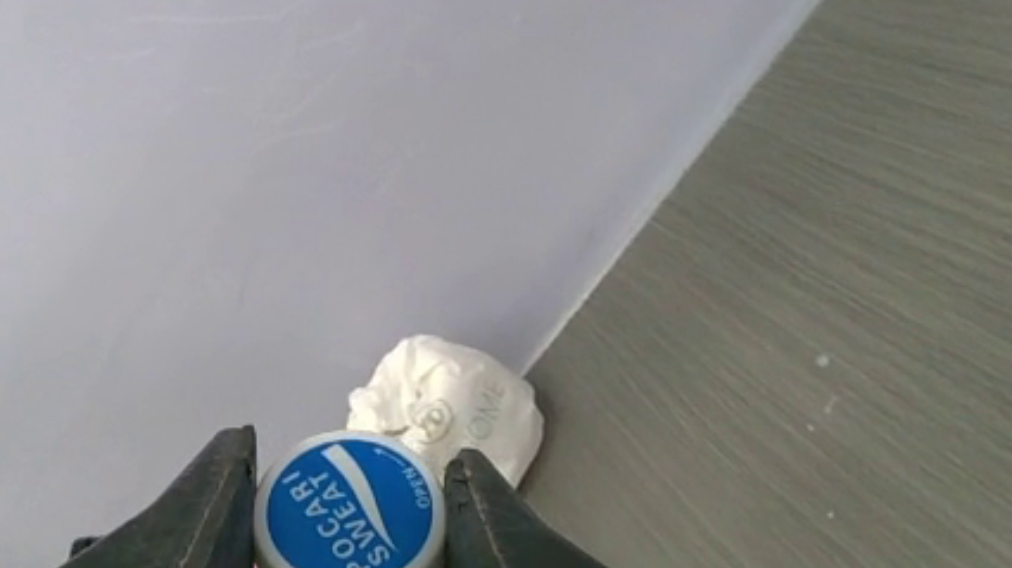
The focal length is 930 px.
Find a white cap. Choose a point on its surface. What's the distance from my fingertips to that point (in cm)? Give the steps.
Where the fingertips would meet: at (351, 458), depth ≈ 14.9 cm
White cap: at (352, 502), depth ≈ 13.1 cm
Ahead = object depth - fingertip depth = 13.1 - 14.9 = -1.8 cm
Right of the fingertips ≈ 0.0 cm
Down from the fingertips ≈ 0.4 cm
Distance = √(ahead² + right² + down²) = √((-1.8)² + 0.0² + 0.4²) = 1.8 cm
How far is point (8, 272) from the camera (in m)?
0.70
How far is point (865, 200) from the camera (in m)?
0.58
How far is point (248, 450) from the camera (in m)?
0.14
